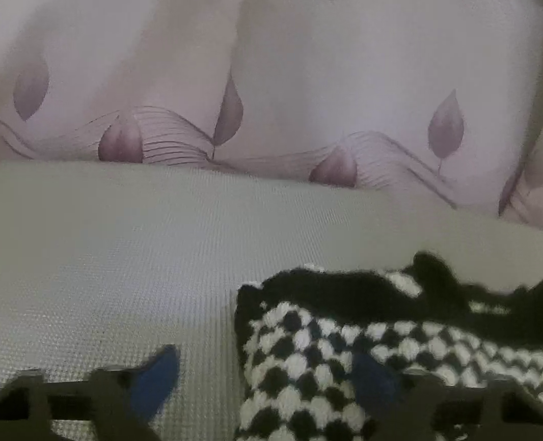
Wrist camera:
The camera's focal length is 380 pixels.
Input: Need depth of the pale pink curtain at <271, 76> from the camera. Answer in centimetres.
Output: roughly 36.3 cm
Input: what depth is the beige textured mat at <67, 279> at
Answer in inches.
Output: roughly 8.7 in
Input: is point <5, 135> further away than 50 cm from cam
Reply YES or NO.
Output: NO
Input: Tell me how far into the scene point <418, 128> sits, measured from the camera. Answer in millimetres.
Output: roughly 434 mm
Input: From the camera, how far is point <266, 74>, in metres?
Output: roughly 0.361 m
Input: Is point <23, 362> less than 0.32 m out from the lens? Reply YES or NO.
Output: YES
